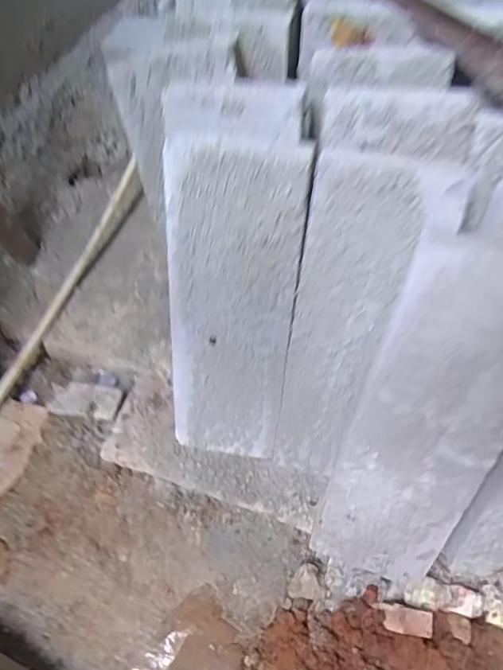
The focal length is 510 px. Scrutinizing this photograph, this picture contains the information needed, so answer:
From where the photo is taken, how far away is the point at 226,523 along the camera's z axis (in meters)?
0.974

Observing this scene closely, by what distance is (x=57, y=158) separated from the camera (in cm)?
150.9

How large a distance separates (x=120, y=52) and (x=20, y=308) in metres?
1.034

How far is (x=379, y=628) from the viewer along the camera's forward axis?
86.2 centimetres

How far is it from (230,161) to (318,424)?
0.474 m

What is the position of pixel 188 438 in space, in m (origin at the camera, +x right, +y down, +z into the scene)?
(-0.124, 0.202, 0.998)

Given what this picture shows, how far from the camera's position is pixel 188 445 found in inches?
39.73

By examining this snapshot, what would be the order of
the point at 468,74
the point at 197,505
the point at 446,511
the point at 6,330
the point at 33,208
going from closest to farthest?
the point at 468,74, the point at 446,511, the point at 197,505, the point at 6,330, the point at 33,208

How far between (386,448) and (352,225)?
0.331 metres

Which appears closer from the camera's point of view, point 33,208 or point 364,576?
point 364,576

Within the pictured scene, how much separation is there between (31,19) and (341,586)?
1.714 m

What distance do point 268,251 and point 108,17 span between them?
1.555m

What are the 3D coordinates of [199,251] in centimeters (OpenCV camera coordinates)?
(-7.7, -12.4, 75.1)

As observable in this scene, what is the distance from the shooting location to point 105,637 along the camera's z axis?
2.932 feet

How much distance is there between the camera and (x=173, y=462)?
102.7 cm

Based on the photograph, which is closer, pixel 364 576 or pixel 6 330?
pixel 364 576

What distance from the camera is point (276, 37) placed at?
2.610ft

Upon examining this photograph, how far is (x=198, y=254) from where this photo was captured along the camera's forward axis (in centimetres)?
75.4

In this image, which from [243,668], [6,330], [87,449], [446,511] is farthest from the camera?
[6,330]

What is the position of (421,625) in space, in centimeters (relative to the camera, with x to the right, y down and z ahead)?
(28.4, 48.5, 85.2)

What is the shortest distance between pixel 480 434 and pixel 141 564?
0.653m

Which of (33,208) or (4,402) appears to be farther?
(33,208)

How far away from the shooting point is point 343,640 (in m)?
0.860
